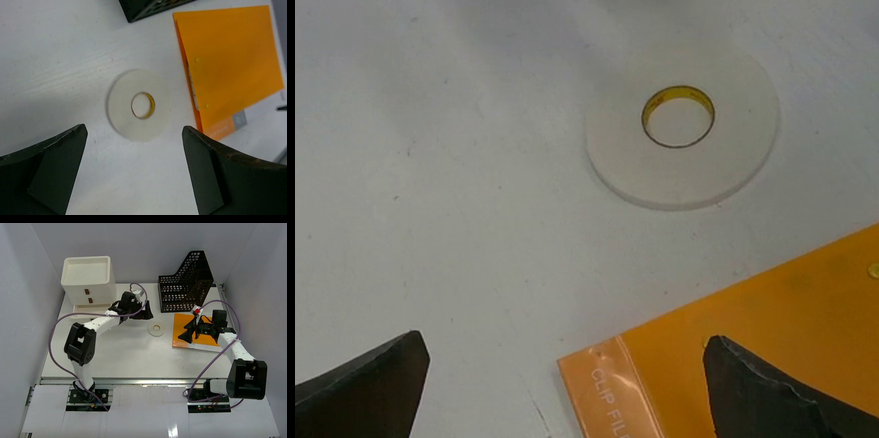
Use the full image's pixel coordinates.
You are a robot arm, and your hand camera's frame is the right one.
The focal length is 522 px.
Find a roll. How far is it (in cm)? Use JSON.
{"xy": [737, 130], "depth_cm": 29.3}
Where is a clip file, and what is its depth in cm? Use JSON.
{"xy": [878, 349], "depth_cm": 24.0}
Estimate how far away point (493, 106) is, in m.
0.339
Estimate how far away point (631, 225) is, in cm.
29.5
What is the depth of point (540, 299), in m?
0.295
